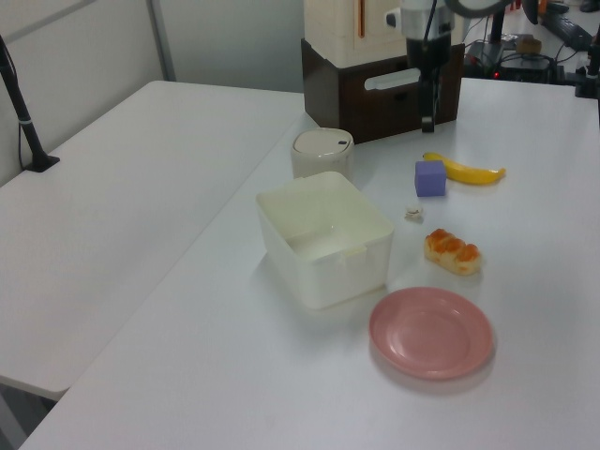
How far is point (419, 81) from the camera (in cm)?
101.0
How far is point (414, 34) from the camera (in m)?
0.941
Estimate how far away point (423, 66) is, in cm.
97.4
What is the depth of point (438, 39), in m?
0.967
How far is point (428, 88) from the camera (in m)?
0.963
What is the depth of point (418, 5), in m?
0.909
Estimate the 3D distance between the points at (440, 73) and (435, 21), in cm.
12.1
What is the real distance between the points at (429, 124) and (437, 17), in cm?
18.4
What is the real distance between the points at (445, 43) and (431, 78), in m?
0.060
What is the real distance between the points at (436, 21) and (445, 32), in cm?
2.9
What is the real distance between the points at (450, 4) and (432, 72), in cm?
16.4
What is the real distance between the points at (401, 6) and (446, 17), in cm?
7.8
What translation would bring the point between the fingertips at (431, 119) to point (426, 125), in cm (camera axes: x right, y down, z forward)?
-2.2, 2.0, -5.2
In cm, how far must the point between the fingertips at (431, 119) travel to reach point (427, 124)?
6.0
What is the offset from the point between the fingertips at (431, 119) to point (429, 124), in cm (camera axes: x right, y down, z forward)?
-1.6, 1.8, -5.5
